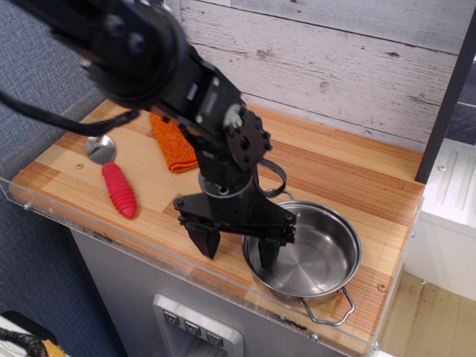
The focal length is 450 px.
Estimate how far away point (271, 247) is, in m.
0.37
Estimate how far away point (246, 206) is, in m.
0.35
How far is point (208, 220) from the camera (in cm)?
38.3
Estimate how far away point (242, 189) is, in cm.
31.9
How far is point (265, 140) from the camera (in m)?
0.32
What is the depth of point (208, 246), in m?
0.40
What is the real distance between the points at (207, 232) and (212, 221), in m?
0.01
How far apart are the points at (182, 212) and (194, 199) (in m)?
0.02
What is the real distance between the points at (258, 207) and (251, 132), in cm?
8.9
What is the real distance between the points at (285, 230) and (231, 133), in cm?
12.5
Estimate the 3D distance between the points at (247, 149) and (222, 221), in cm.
8.2
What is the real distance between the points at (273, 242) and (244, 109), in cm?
12.9
